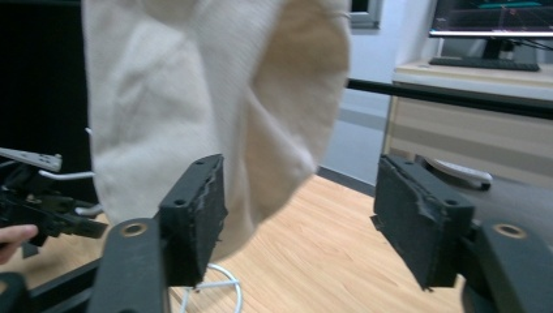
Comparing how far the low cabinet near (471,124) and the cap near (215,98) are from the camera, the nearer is the cap.
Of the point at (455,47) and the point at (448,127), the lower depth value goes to the point at (448,127).
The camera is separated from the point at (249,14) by 0.15 m.
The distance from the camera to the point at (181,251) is 0.07 m.
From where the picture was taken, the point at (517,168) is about 1.20 m away.
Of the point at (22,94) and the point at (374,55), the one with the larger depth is the point at (374,55).
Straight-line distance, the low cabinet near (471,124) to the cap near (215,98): 1.43 m.
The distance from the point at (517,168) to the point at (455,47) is 0.90 m.
